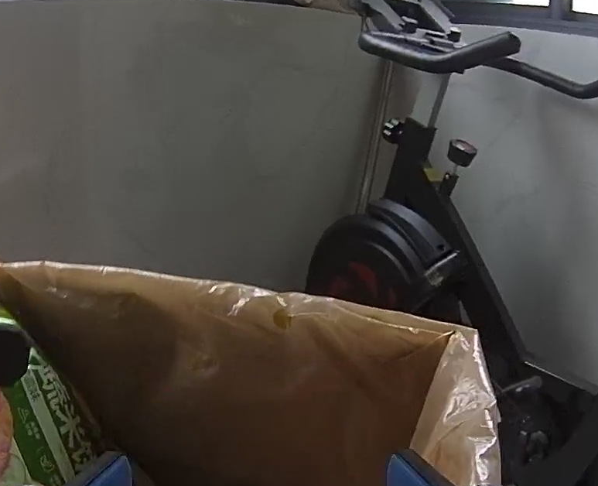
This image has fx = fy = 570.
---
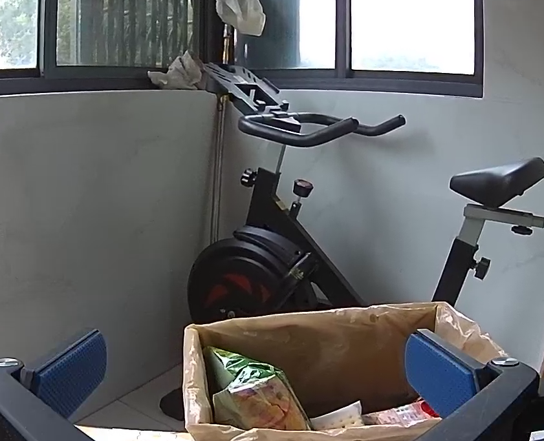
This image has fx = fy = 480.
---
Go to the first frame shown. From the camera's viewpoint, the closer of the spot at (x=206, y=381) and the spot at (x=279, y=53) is the spot at (x=206, y=381).
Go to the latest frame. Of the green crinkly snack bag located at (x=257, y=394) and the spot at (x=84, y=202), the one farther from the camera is the spot at (x=84, y=202).
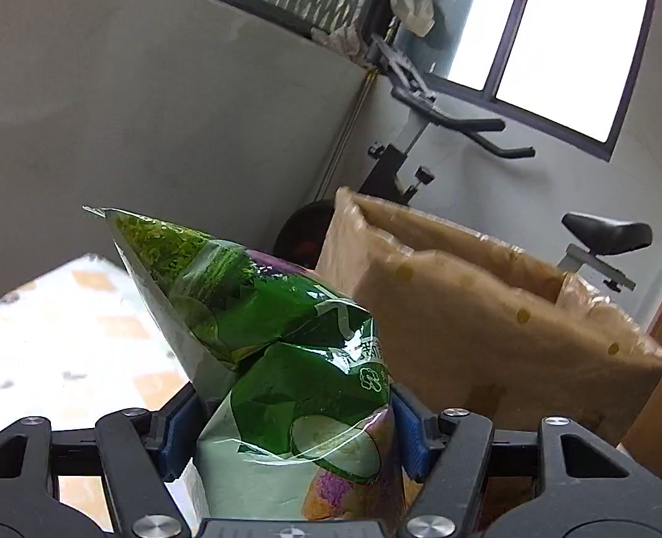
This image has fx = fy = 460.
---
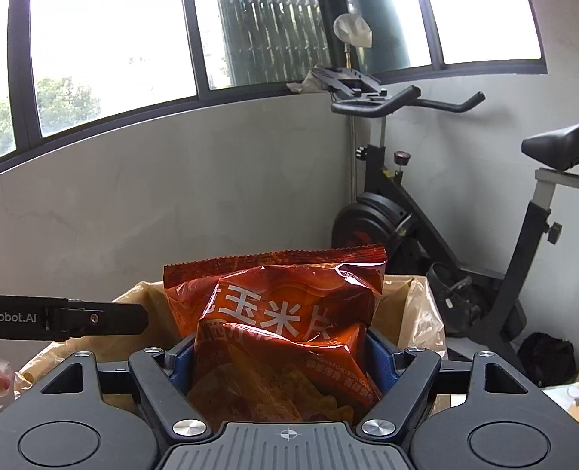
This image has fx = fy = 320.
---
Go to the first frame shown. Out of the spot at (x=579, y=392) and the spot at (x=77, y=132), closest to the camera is the spot at (x=579, y=392).
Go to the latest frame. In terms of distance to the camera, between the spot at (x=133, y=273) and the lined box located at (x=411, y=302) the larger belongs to the spot at (x=133, y=273).
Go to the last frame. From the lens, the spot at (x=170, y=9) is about 1081 mm away.
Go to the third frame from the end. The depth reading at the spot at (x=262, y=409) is 398 mm.
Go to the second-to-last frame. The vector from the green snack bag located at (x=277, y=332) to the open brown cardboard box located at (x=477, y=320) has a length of 216 mm.
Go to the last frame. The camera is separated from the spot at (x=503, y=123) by 847 mm.
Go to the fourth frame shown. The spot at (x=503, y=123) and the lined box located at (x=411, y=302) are 978 mm apart.
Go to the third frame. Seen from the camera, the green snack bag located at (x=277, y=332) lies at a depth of 116 mm.
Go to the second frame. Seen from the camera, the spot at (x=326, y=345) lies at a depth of 532 mm.
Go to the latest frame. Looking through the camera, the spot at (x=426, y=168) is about 1216 mm away.
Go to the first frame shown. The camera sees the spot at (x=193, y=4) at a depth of 1185 mm.
